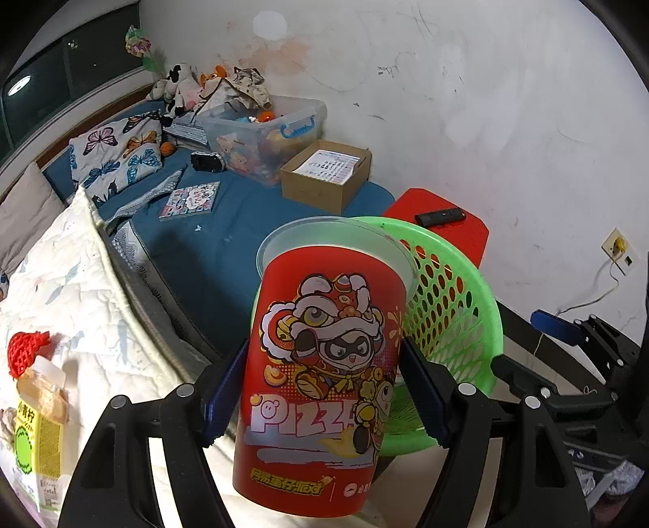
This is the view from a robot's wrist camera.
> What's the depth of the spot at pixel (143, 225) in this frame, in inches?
about 27.9 inches
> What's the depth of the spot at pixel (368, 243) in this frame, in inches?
about 4.1 inches
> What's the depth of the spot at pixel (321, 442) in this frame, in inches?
about 2.8 inches
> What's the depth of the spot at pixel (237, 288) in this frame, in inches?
about 22.5 inches
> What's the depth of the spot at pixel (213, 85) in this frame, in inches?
about 32.6 inches
